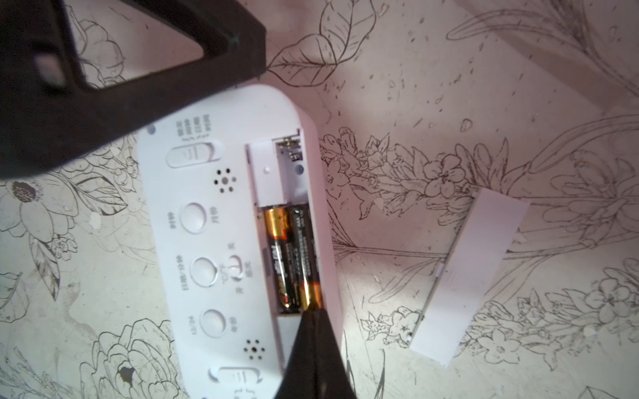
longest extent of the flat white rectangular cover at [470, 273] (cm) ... 10
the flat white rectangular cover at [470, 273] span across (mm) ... 26
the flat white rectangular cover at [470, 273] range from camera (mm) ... 122
